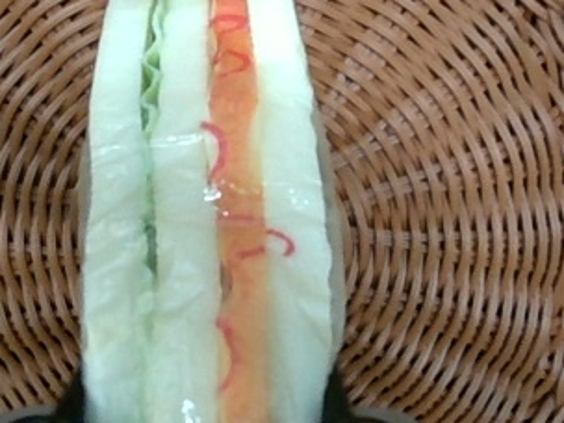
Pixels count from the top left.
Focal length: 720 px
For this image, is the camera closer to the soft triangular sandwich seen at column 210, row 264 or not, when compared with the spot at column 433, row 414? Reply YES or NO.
YES
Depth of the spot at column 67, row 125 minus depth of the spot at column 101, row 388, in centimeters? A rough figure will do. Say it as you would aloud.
Seven centimetres
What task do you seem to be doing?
Picking up or placing food
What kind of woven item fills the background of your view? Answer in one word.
Basket
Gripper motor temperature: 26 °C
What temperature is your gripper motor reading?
The gripper motor is at 26 °C.
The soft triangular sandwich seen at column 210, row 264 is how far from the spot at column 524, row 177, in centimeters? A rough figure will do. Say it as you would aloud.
Eleven centimetres
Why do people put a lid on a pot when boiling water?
A lid keeps the heat in, so the water boils faster.
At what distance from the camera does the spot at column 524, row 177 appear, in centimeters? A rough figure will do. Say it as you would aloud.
Twenty-two centimetres
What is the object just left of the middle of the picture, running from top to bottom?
It is a sandwich with white bread and green and orange fillings.
